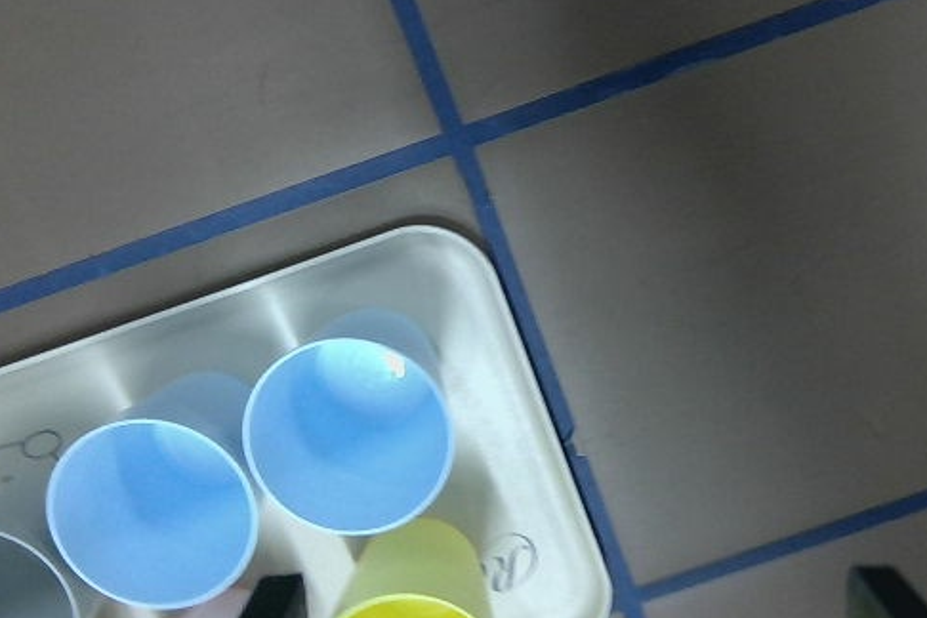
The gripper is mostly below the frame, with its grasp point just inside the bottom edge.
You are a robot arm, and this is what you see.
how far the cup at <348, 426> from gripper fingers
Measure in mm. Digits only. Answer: 250
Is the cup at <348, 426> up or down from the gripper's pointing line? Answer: down
